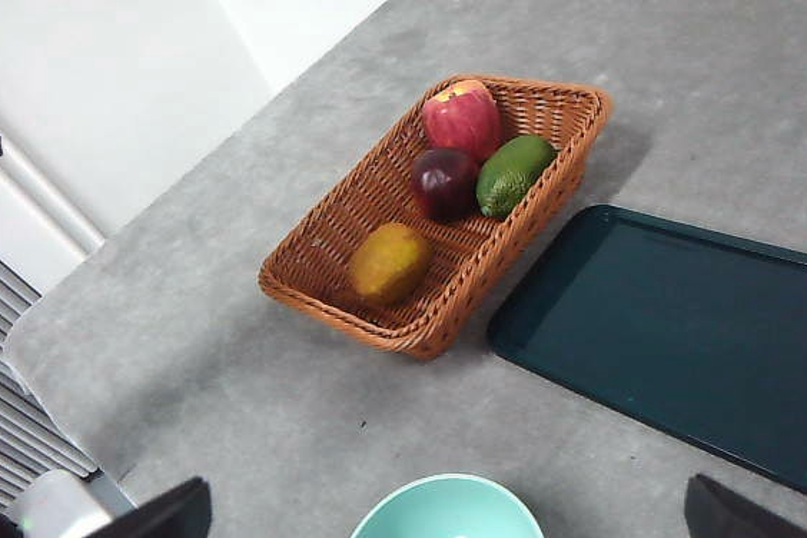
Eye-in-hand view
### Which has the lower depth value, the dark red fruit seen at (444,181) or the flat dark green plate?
The flat dark green plate.

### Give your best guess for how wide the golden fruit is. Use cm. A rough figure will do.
Roughly 7 cm.

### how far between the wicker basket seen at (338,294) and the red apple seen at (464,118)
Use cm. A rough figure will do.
The distance is about 19 cm.

